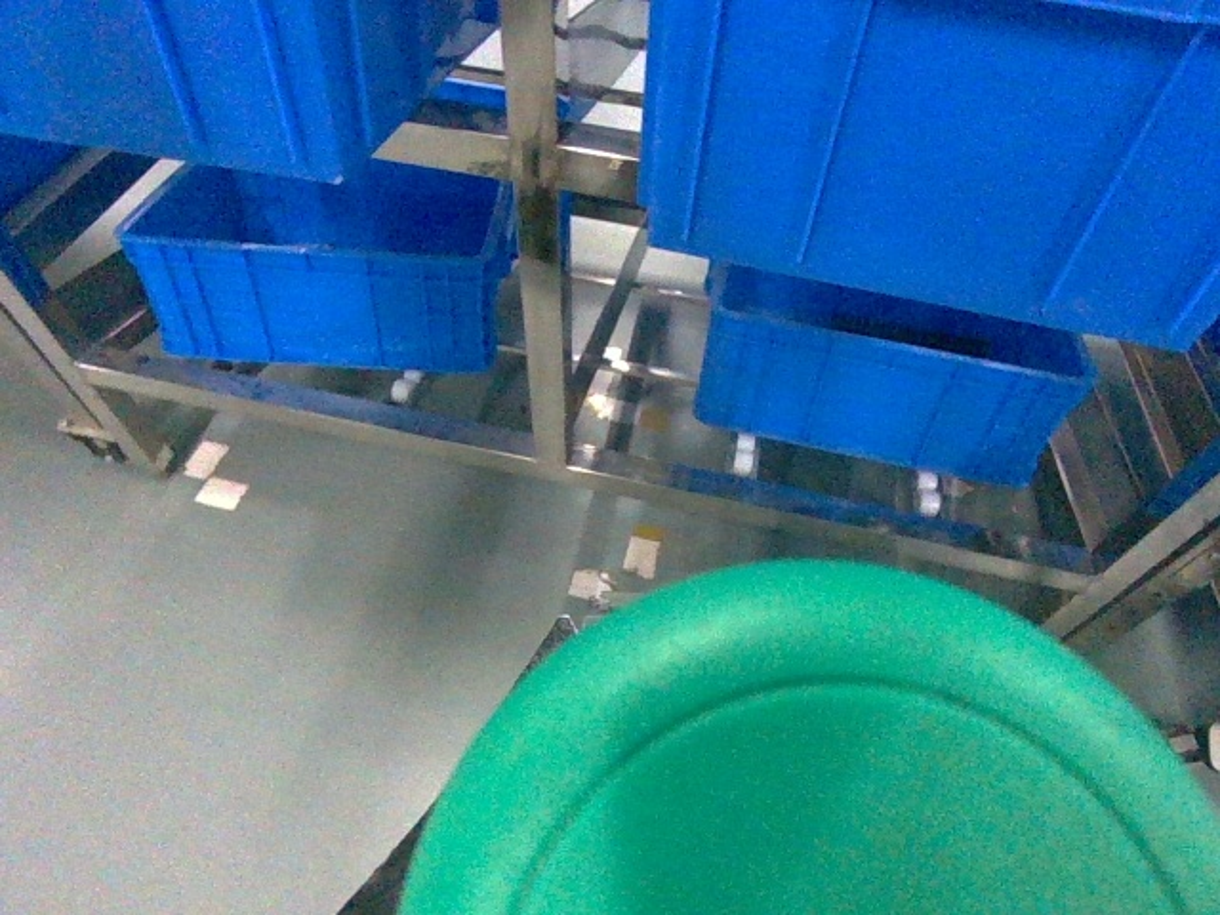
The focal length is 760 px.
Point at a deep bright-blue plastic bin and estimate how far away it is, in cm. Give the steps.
Pixel: (841, 370)
Edge pixels: (708, 344), (1067, 415)
Span in the image = √((1067 - 708)² + (415 - 344)²) = 366 px
Physical span ≈ 40.7 cm
Depth = focal length · physical span / span in the image = 760 · 40.7 / 366 = 84.5 cm
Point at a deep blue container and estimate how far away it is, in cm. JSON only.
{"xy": [374, 271], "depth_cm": 87.7}
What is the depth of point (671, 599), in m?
0.090
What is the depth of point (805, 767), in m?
0.086
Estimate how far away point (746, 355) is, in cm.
87.1
